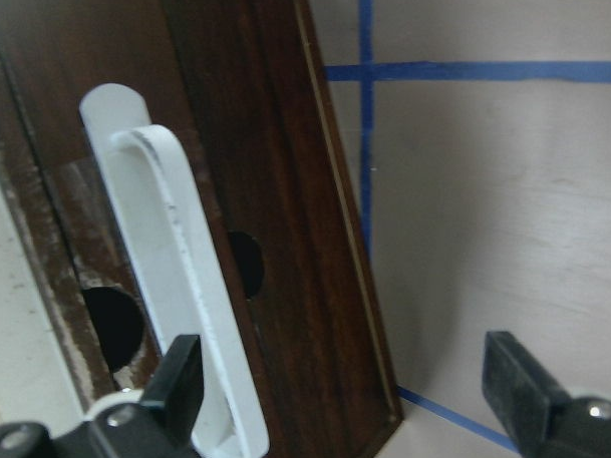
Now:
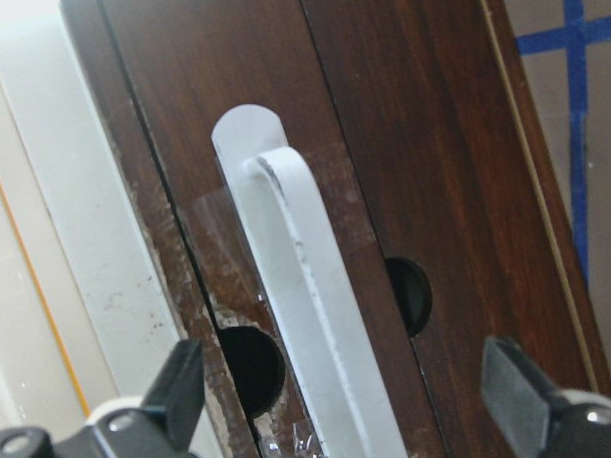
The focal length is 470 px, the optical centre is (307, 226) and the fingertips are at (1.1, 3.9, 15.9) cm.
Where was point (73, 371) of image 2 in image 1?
out of view
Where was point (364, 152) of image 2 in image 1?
[213, 141]
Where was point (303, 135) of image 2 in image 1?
[163, 119]
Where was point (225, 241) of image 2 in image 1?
[91, 206]
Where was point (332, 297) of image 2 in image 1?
[199, 254]
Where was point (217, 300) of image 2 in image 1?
[82, 261]
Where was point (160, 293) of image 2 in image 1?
[21, 254]
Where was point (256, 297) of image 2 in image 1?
[119, 260]
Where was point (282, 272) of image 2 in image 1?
[145, 237]
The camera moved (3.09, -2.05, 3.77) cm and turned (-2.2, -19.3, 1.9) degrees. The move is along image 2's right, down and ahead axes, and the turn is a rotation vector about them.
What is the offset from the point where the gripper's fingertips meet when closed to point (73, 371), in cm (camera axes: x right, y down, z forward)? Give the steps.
Match in image 1: out of view, so can't triangulate
Depth ~ 17.2 cm
Right of the camera = (x - centre x) * depth / focal length = (73 - 307) * 17.2 / 470 = -8.6 cm
Down from the camera = (y - centre y) * depth / focal length = (371 - 226) * 17.2 / 470 = 5.3 cm
From the fingertips = (right, down, depth) - fingertips = (-8.6, 5.3, 17.2) - (1.1, 3.9, 15.9) = (-9.7, 1.4, 1.3) cm
Between the fingers? no
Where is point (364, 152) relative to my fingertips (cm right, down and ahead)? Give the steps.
Match in image 1: (213, 141)
Lens distortion: small
With the camera's turn undone = (213, 141) rotated by (2.2, 19.3, -1.9) degrees = (370, 124)
Shift in y = 124 - 152 = -28 px
Pixels from centre = 124 - 226 = -102 px
Depth = (focal length * move down - pixels from centre * move ahead) / shift = (470 * (-2.05) - (-102) * 3.77) / (-28) = (-963.5 - (-384.54)) / (-28) = -578.96 / (-28) = 20.7 cm
Right of the camera = (x - centre x) * depth / focal length = (364 - 307) * 20.7 / 470 = 2.5 cm
Down from the camera = (y - centre y) * depth / focal length = (152 - 226) * 20.7 / 470 = -3.3 cm
From the fingertips = (right, down, depth) - fingertips = (2.5, -3.3, 20.7) - (1.1, 3.9, 15.9) = (1.4, -7.2, 4.8) cm
Between the fingers? no
